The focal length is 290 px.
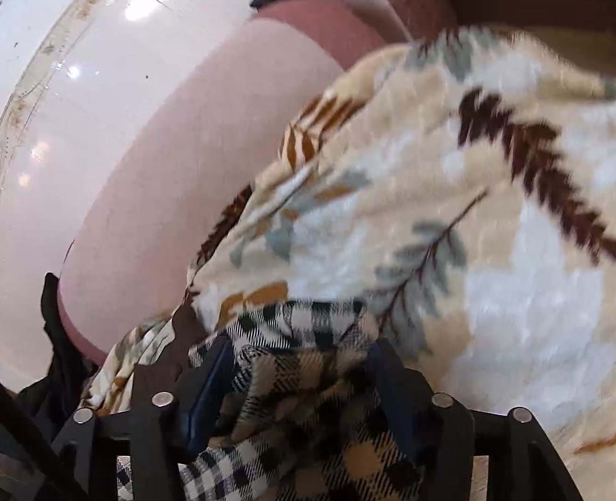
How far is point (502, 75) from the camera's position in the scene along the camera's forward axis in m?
0.17

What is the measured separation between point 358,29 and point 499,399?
462 mm

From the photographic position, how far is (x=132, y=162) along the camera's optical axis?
378mm

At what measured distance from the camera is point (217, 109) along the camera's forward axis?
34.7cm

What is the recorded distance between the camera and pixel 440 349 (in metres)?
0.14

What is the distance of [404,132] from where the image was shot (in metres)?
0.24

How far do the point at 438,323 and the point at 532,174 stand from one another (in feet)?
0.40

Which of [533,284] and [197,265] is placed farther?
[197,265]

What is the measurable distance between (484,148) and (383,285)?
0.413 feet

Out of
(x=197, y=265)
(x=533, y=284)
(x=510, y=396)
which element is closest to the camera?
(x=510, y=396)

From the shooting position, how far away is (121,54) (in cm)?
42.2

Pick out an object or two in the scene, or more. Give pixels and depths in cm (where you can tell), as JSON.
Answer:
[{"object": "white tiled wall", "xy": [48, 84]}, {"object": "blanket", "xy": [493, 249], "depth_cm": 14.9}]

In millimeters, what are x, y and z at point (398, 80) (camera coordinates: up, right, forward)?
(183, 98, 259)

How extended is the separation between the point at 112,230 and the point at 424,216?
17.17 inches

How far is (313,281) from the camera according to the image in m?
0.23

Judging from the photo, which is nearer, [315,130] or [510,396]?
[510,396]

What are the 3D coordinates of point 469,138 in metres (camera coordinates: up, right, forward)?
(0.088, 0.125, 0.185)

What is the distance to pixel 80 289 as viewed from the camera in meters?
0.40
